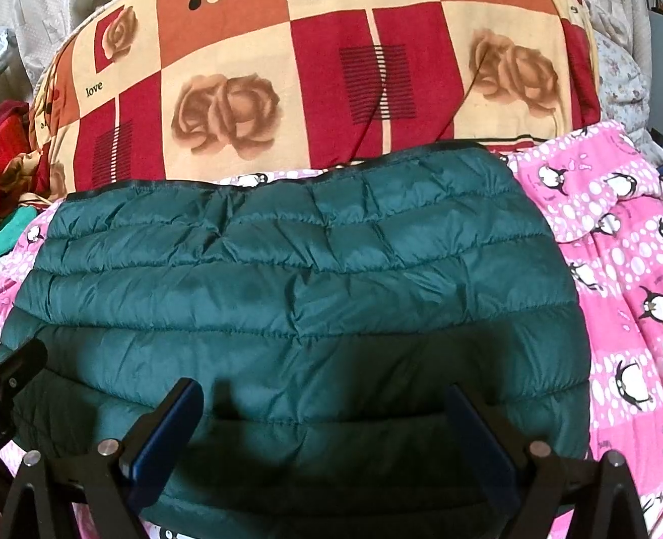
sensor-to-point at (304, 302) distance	15.0 cm
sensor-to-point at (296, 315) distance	14.7 cm
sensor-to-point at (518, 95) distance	38.4 cm
